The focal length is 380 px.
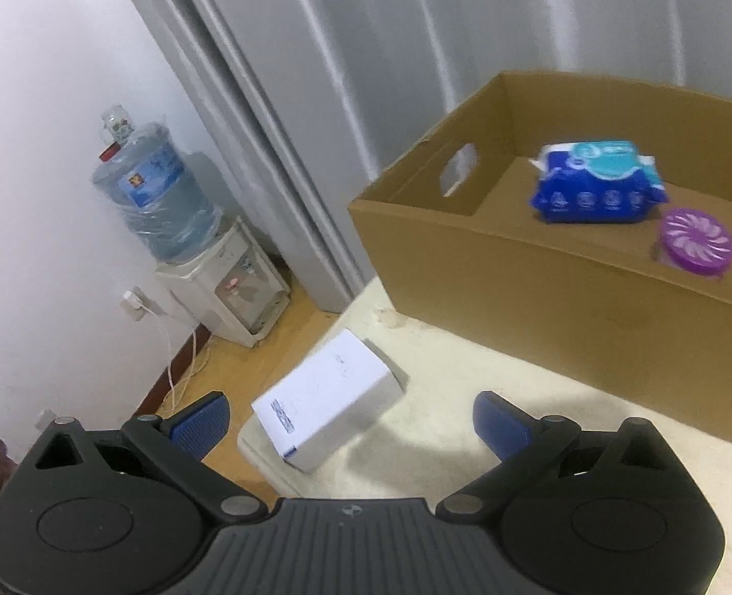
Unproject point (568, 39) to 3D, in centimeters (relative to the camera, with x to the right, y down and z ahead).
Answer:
(26.5, -33.2, 35.5)

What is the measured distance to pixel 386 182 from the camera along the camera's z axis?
11.12 inches

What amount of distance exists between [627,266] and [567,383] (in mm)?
118

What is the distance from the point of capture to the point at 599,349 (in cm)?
19.2

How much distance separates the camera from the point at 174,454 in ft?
0.22

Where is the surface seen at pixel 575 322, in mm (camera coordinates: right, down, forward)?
(118, 14, 192)

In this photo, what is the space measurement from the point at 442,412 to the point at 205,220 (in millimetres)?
967

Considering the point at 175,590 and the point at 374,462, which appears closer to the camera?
the point at 175,590

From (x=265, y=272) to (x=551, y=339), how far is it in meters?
1.14

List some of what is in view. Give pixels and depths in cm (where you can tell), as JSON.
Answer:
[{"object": "white water dispenser", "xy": [233, 287]}, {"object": "large open brown cardboard carton", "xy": [550, 272], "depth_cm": 17.9}]

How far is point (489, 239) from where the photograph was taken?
0.19m

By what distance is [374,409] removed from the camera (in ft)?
0.88

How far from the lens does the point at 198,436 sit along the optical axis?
0.10m

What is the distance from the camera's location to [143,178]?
836 millimetres

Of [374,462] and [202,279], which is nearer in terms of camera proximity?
[374,462]

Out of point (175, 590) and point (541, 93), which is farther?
point (541, 93)

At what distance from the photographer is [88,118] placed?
0.79 m

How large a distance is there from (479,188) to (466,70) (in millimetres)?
272
